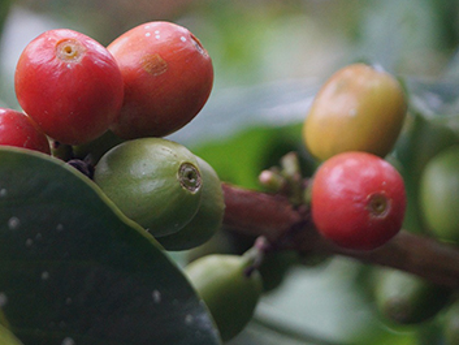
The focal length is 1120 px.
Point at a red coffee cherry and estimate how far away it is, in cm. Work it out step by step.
Pixel: (160, 78)
Edges: (150, 136), (169, 22)
Span in the image = √((169 - 150)² + (136 - 22)²) = 116 px
Actual span ≈ 1.3 cm
Distance from the camera = focal length × actual span / span in the image = 1120 × 1.3 / 116 = 12.6 cm
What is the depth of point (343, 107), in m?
0.150
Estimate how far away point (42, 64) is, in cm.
12.4
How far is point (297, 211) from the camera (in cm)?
15.1
